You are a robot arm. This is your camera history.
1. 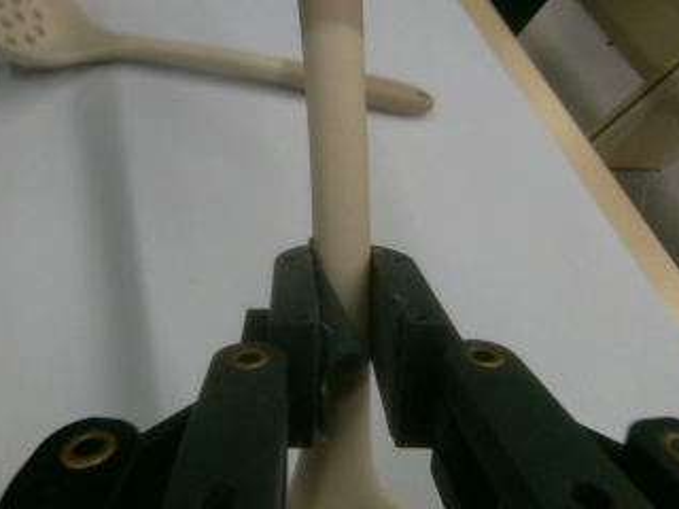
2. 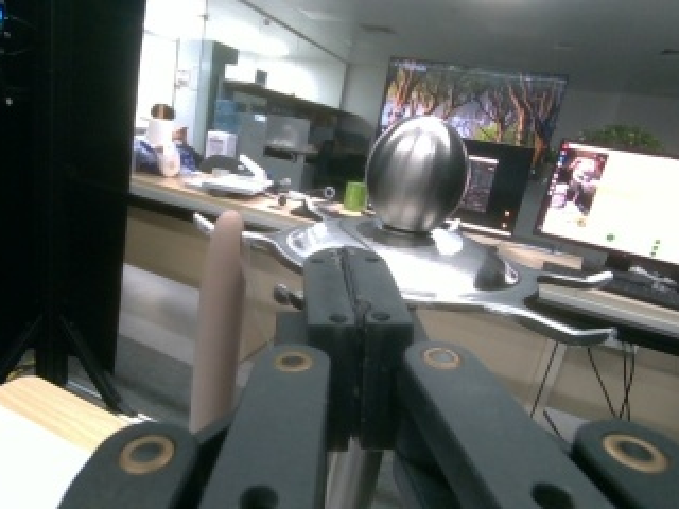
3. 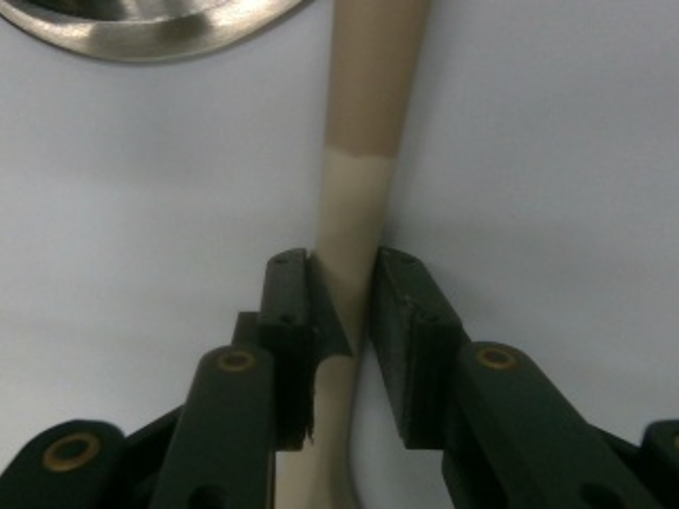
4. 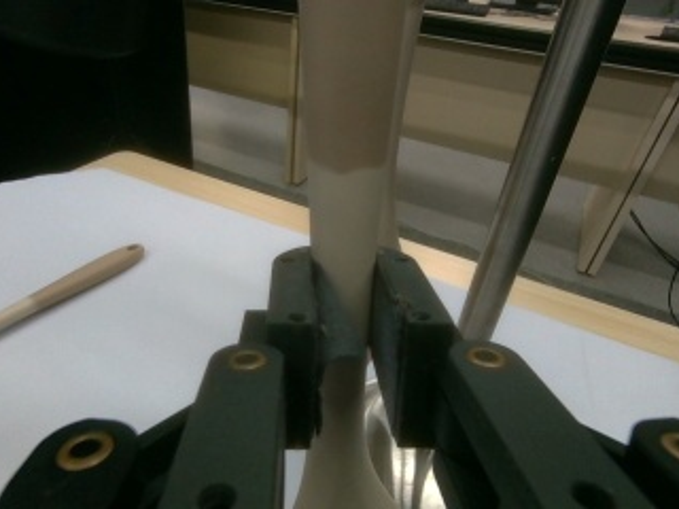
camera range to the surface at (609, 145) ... 147.6 cm
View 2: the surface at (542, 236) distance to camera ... 181.4 cm
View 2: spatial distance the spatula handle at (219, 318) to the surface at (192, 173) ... 219.6 cm
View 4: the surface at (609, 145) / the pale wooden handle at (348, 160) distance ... 165.4 cm
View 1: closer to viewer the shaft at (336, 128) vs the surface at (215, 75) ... the shaft at (336, 128)
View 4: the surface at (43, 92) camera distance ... 128.1 cm
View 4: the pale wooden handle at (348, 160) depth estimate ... 7.4 cm
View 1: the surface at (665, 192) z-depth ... 186.4 cm
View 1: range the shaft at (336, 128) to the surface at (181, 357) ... 13.4 cm
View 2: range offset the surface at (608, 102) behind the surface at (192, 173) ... 200.2 cm
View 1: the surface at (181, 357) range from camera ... 18.6 cm
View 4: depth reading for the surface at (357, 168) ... 7.5 cm
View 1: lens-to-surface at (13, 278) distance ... 17.4 cm
